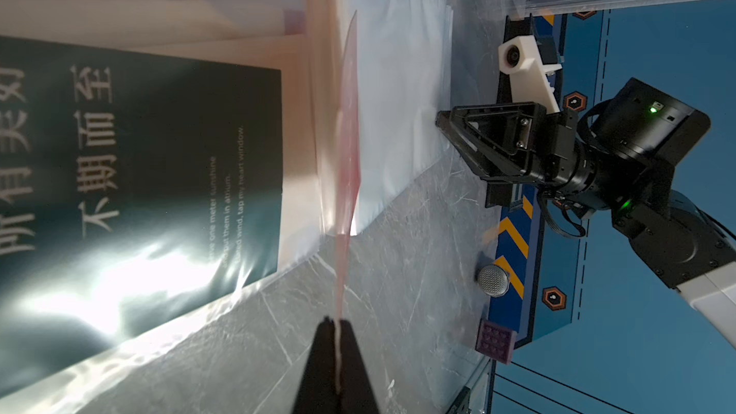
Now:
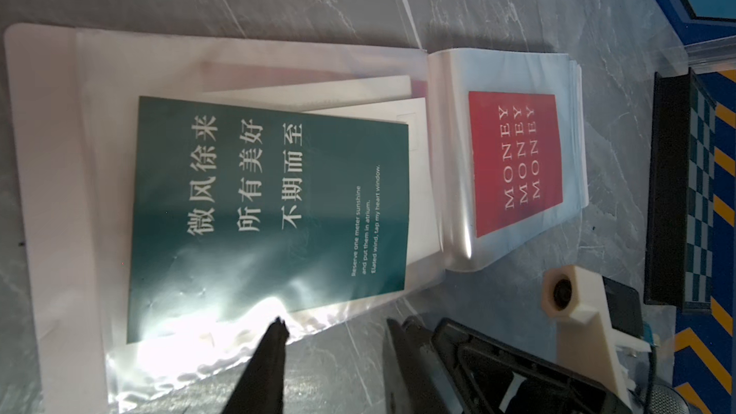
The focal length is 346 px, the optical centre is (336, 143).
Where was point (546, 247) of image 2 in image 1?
[430, 179]
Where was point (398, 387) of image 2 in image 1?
on the gripper
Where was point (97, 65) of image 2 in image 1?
out of view
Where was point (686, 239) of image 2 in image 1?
hidden
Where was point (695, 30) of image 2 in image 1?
out of view
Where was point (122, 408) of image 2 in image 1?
out of view
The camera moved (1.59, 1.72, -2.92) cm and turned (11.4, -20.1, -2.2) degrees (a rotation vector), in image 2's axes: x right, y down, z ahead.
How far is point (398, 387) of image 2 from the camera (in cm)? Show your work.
In image 1: it moves with the camera, so can't triangulate
Estimated depth ~ 7.3 cm
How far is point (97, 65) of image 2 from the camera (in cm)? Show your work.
In image 1: out of view, so can't triangulate
Estimated depth ~ 14.0 cm
